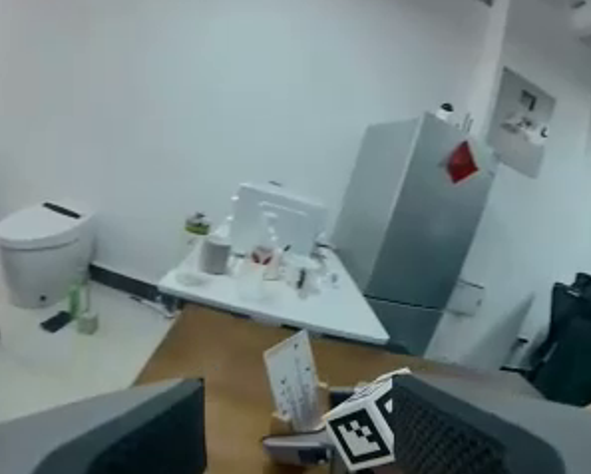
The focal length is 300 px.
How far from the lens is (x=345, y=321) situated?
80.3 cm

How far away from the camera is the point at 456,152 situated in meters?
1.229

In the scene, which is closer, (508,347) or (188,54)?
(188,54)

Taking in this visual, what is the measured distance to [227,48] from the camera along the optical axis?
1607 millimetres

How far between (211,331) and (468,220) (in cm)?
128.4

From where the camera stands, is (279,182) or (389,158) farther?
(279,182)

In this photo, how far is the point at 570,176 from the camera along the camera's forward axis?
5.540 feet

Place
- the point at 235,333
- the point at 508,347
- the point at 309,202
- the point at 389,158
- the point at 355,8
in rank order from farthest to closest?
1. the point at 508,347
2. the point at 355,8
3. the point at 389,158
4. the point at 309,202
5. the point at 235,333

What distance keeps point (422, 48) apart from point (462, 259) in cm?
135.0

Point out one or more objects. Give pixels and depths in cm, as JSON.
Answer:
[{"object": "holder", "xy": [289, 379], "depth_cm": 36.1}]

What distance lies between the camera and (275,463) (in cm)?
35.1

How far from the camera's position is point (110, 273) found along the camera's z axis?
1893 millimetres

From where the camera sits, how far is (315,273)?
3.002 ft

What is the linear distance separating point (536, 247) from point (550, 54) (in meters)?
1.368

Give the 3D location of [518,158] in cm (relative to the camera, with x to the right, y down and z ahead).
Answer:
(142.8, -50.7, 163.7)

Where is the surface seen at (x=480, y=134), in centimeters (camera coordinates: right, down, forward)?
(111.5, -62.1, 159.5)

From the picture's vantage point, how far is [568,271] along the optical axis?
1859 millimetres

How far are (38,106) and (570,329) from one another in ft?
11.394
